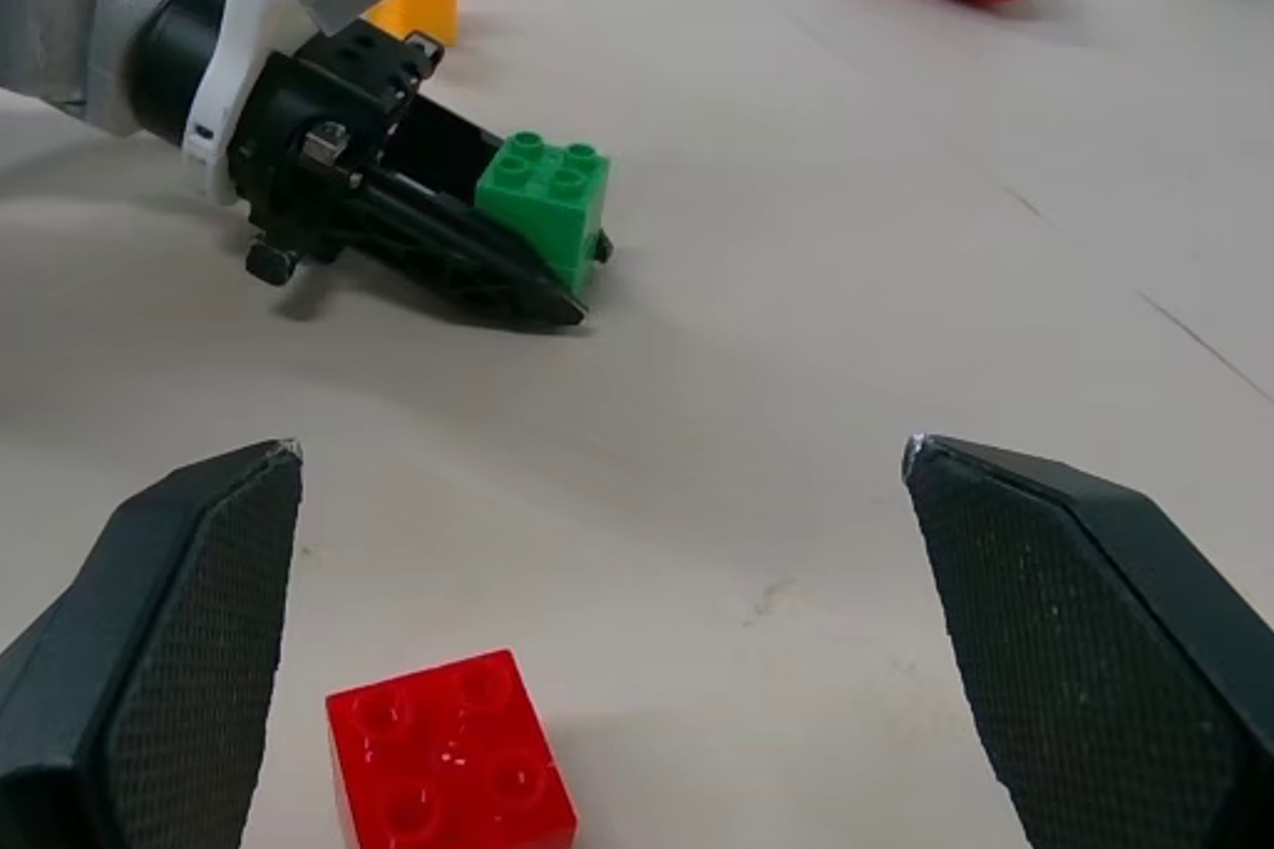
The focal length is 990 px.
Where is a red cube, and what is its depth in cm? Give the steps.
Pixel: (458, 790)
Endpoints: (347, 836), (563, 778)
Span in the image = √((563 - 347)² + (836 - 778)²) = 224 px
Physical span ≈ 3.1 cm
Distance = focal length · physical span / span in the image = 990 · 3.1 / 224 = 13.7 cm
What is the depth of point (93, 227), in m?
0.293
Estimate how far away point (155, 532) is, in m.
0.075
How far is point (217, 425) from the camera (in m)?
0.235
